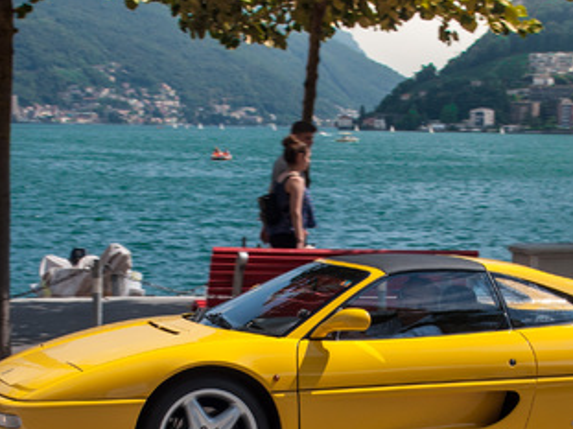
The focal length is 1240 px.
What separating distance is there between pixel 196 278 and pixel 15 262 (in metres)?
6.56

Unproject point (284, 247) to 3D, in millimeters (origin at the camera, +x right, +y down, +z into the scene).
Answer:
(-17, 321, 11974)

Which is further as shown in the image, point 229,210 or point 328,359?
point 229,210

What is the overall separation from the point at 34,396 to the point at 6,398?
199 mm

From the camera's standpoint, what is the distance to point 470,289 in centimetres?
710

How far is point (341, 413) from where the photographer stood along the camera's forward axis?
652 centimetres

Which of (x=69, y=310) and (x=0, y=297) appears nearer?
(x=0, y=297)

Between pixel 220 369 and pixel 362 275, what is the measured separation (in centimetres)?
111

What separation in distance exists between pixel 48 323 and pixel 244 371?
7.11 meters

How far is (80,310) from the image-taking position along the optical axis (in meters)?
14.1

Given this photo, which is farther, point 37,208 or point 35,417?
point 37,208

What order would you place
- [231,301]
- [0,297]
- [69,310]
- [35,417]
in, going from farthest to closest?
1. [69,310]
2. [0,297]
3. [231,301]
4. [35,417]

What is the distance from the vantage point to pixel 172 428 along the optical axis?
252 inches

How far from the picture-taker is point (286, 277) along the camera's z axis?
7.66 meters

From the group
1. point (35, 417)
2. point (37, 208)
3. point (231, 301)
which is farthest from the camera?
point (37, 208)

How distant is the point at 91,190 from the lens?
7896 cm

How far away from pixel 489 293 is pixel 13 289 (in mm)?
25308

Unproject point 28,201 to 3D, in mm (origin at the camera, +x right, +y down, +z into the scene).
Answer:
(-14140, -688, 68496)

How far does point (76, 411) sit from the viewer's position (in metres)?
6.26

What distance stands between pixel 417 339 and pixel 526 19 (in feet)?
28.7

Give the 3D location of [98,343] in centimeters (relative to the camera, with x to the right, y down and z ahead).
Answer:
(-105, 72, 696)

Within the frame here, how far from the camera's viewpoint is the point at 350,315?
6533mm

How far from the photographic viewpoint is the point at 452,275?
281 inches
